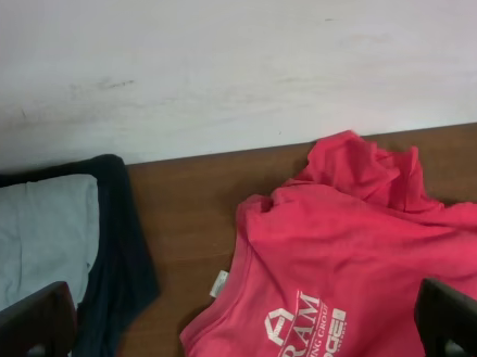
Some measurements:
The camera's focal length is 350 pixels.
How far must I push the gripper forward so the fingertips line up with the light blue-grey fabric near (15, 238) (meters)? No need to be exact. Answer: 0.24
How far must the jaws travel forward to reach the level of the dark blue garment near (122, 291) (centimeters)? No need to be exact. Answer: 25
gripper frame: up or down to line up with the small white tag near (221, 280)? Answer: down
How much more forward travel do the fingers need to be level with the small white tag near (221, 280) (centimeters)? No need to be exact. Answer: 27
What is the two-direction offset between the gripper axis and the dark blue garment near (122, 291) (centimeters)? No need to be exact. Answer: left: 15, down: 24
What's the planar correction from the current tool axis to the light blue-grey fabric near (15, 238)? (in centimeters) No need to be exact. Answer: left: 25, down: 16
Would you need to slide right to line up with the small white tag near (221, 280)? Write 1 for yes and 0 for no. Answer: 0
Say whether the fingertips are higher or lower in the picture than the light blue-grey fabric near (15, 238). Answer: lower
